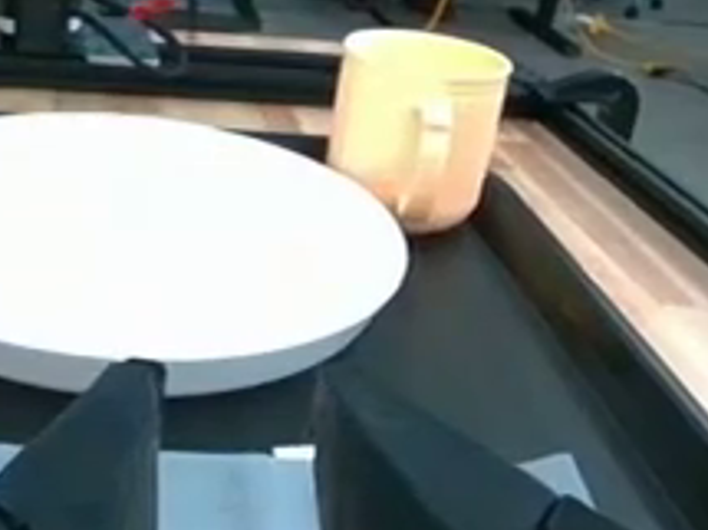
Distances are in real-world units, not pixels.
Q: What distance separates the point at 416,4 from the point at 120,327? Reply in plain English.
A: Roughly 387.1 cm in a straight line.
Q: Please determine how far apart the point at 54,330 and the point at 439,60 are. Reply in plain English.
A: Looks like 26.2 cm.
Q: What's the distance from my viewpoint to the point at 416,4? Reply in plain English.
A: Approximately 415.4 cm.
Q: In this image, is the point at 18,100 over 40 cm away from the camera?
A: yes
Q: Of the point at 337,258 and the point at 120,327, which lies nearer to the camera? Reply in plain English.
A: The point at 120,327.
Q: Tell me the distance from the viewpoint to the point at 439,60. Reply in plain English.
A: Depth: 57.4 cm.
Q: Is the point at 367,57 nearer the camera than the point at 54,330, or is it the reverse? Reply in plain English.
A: Closer: the point at 54,330
